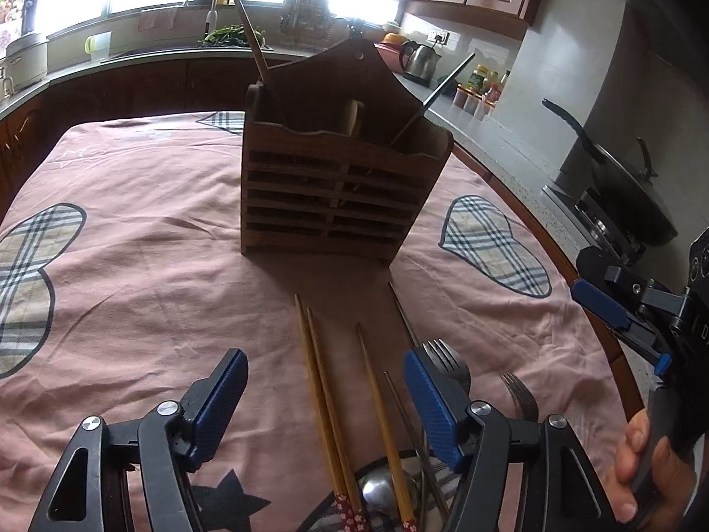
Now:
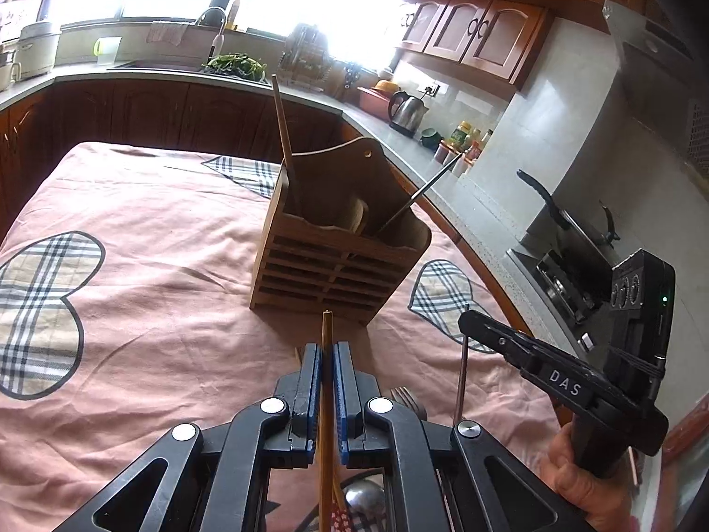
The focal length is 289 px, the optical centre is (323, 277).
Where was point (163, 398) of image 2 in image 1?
[130, 365]
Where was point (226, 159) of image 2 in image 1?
[222, 114]
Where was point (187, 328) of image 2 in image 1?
[164, 281]
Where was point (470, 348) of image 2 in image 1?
[516, 291]
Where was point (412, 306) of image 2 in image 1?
[444, 243]
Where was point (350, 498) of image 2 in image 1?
[367, 493]
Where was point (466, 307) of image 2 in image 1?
[507, 245]
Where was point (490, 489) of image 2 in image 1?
on the gripper
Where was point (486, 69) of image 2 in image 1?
[492, 7]
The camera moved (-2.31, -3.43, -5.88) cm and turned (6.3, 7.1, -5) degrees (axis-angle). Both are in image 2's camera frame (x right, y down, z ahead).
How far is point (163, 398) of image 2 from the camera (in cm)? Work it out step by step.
Same point in image 1: (130, 365)
Lens distortion: too large to triangulate
Depth ≈ 18.6 cm
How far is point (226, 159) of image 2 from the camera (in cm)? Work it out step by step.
Same point in image 1: (222, 114)
Lens distortion: too large to triangulate
Depth ≈ 50.1 cm
